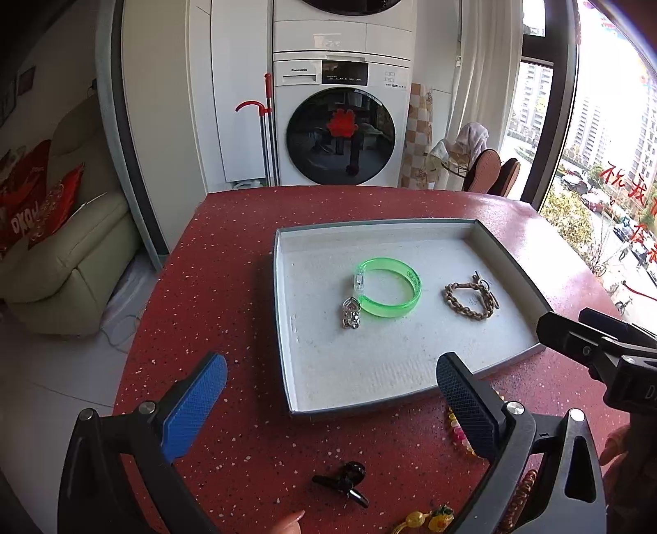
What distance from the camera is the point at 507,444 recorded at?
47mm

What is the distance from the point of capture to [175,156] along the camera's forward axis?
2.237 feet

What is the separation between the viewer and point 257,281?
27.8 centimetres

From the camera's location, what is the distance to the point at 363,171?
1.127 m

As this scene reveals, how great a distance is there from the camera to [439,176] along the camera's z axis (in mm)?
938

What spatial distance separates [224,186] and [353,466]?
3.992 feet

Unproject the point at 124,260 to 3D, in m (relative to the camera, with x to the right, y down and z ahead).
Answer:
(-0.882, -0.089, 0.811)

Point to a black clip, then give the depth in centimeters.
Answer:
[345, 483], 12.7 centimeters

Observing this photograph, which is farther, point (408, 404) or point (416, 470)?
point (408, 404)

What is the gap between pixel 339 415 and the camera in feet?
0.532

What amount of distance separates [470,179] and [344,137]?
566 mm

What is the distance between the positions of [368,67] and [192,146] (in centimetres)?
76.0

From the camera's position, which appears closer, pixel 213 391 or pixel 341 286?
pixel 213 391

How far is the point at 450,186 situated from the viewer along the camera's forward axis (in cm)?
110.7

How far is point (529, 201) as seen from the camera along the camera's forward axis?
815 millimetres

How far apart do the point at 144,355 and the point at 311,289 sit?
195mm

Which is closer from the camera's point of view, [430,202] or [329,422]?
[329,422]

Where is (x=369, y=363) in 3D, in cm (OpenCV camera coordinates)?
(3.2, 7.0, 20.7)
